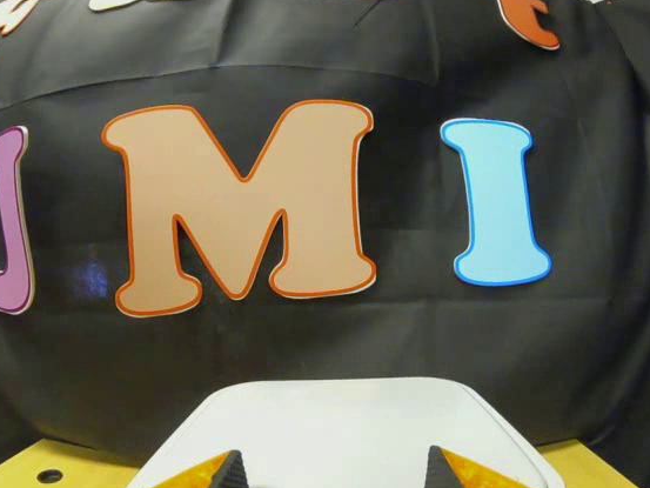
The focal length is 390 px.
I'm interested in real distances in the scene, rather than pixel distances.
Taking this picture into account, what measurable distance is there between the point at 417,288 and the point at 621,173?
1.476ft

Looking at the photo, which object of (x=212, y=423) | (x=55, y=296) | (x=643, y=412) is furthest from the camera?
(x=643, y=412)

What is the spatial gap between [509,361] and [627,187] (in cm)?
41.2

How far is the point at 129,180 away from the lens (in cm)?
42.3

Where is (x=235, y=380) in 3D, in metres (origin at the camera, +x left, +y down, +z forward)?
(0.125, 0.206, 0.473)

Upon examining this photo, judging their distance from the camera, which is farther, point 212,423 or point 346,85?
point 346,85

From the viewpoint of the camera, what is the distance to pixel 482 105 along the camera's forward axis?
1.744ft

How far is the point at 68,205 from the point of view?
0.422 metres

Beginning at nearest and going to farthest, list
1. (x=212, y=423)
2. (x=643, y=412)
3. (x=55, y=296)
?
(x=212, y=423) < (x=55, y=296) < (x=643, y=412)

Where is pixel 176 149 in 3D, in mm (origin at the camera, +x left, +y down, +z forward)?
(181, -138, 431)

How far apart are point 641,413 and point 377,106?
2.655 feet

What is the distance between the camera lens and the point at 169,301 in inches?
17.58

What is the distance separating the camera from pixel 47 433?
0.481 m

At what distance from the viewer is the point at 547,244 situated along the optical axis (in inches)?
19.81

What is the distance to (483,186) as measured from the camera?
0.516 m

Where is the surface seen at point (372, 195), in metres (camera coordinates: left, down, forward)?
(-0.061, -0.074, 0.496)

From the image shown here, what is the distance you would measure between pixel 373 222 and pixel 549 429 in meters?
0.503

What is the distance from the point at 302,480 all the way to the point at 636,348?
0.690 meters

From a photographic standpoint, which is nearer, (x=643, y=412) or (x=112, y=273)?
(x=112, y=273)

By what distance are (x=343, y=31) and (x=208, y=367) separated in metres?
0.595

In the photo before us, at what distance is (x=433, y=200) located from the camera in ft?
1.693

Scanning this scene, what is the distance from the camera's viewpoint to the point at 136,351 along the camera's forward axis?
0.452 metres
